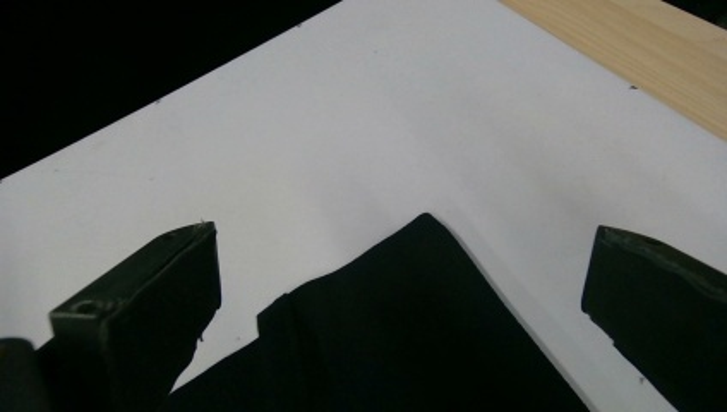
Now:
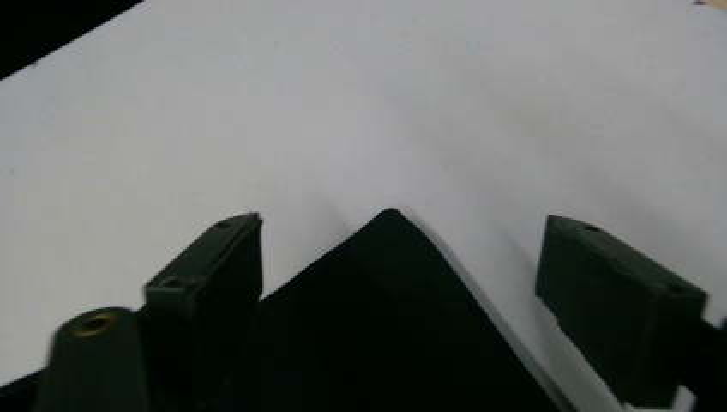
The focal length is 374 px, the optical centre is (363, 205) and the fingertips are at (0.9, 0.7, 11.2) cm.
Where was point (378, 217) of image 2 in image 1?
[415, 221]
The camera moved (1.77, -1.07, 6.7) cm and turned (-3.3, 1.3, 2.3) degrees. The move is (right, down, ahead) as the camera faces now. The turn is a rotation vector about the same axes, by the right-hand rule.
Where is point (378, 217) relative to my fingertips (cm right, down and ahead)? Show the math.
In image 1: (415, 221)
Lens distortion: small
Corrected for the turn = (415, 221) rotated by (3.3, -1.3, -2.3) degrees = (407, 198)
Disparity in x = 407 − 378 = 29 px
Pixels from centre = 407 − 363 = 44 px
Depth = (focal length × move right − pixels from centre × move ahead) / disparity = (374 × 1.77 − 44 × 6.7) / 29 = (661.98 − 294.8) / 29 = 367.18 / 29 = 12.7 cm
Right of the camera = (x − centre x) × depth / focal length = (378 − 363) × 12.7 / 374 = 0.5 cm
Down from the camera = (y − centre y) × depth / focal length = (217 − 205) × 12.7 / 374 = 0.4 cm
From the fingertips = (right, down, depth) − fingertips = (0.5, 0.4, 12.7) − (0.9, 0.7, 11.2) = (-0.4, -0.3, 1.5) cm
Would the fingertips close on that exact spot? maybe
